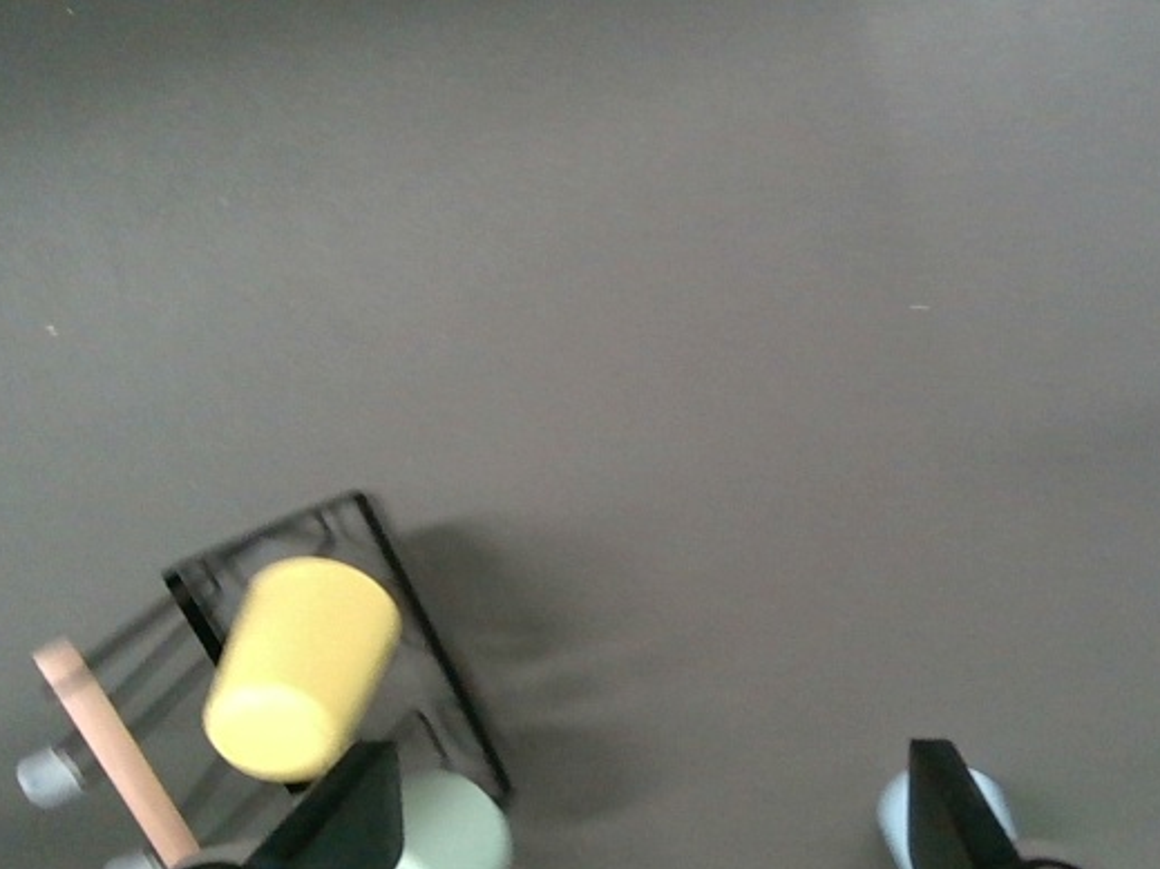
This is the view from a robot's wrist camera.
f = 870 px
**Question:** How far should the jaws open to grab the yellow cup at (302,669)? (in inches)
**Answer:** approx. 2.7 inches

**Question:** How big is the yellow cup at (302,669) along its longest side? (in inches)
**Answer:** approx. 4.1 inches

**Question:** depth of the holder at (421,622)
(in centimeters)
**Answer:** approx. 53.3 centimeters

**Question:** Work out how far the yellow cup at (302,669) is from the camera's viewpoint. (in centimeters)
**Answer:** approx. 38.7 centimeters

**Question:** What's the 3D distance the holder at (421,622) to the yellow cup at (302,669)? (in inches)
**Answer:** approx. 5.8 inches

